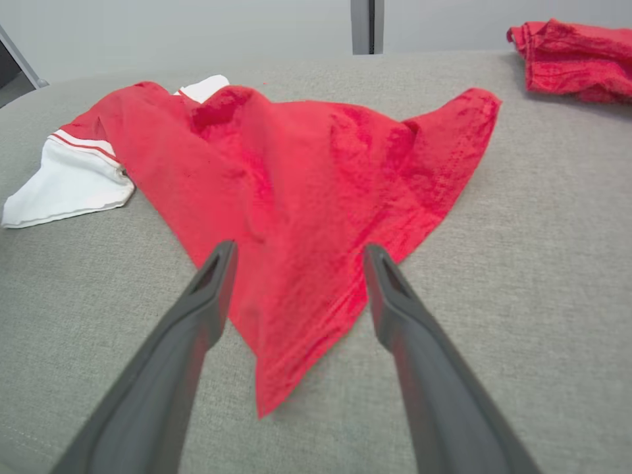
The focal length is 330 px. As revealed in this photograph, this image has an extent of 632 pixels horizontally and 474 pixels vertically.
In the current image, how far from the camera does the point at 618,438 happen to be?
0.454ft

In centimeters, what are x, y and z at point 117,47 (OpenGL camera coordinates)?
(-50.8, 48.7, -77.9)

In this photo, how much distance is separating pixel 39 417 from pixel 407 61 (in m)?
0.463

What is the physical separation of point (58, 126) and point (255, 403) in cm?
44.1

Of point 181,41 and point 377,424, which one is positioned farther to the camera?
point 181,41

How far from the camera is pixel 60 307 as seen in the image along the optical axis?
22.1cm

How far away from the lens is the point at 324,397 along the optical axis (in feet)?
0.542

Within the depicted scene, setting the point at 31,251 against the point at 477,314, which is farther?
the point at 31,251

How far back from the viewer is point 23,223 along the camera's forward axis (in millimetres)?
274

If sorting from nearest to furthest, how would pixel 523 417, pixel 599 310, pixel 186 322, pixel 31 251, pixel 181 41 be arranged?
pixel 186 322 < pixel 523 417 < pixel 599 310 < pixel 31 251 < pixel 181 41

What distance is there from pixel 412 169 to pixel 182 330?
0.190m

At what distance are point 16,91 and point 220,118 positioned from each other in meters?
2.085

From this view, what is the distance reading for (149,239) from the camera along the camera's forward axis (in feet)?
0.796

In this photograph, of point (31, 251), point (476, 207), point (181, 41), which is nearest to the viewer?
point (476, 207)

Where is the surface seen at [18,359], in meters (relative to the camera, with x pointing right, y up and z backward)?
(-0.201, -0.083, -0.202)

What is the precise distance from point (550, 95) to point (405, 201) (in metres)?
0.196

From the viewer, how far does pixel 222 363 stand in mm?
181

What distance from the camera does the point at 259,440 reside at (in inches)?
6.21

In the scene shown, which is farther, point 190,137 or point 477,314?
point 190,137

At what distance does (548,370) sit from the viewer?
15.9 centimetres

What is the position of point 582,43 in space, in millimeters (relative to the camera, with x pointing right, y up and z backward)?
(217, 157, -257)

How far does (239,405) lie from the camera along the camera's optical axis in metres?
0.168

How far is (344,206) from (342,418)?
120mm
